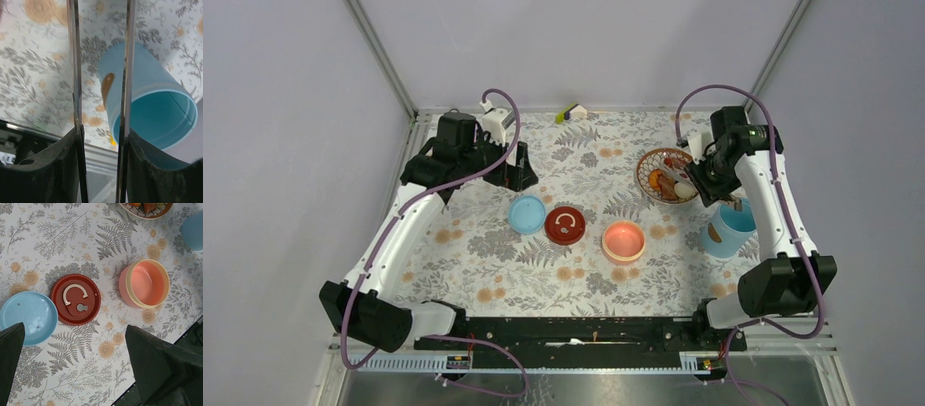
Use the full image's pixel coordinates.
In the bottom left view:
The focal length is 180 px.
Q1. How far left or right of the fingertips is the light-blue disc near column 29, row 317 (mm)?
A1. 96 millimeters left

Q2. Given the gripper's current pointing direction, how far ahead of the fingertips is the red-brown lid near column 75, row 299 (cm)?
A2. 18.7 centimeters

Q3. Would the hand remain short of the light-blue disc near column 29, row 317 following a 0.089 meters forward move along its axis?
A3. yes

